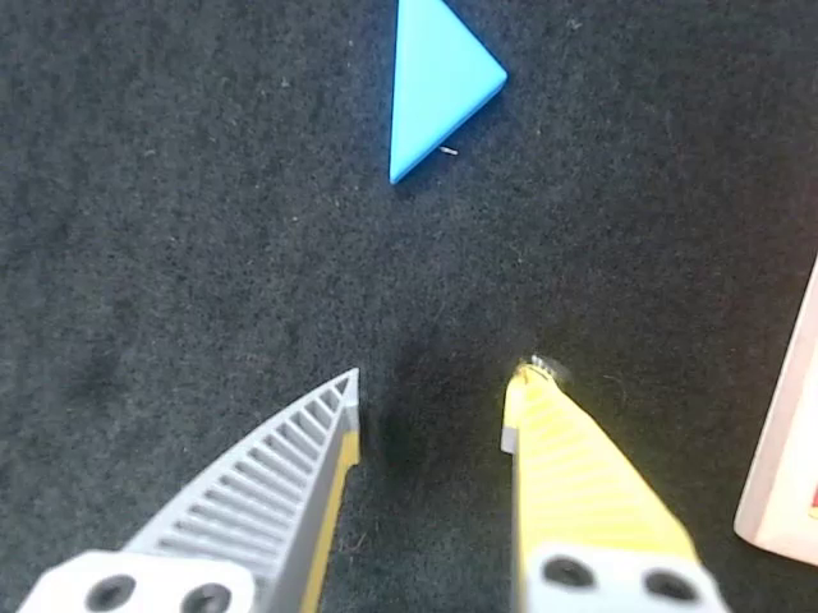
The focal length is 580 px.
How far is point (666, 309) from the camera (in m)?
0.137
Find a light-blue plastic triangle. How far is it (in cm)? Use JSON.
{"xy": [436, 83], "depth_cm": 13.1}
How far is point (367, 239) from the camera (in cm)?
13.9
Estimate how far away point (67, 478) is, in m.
0.142
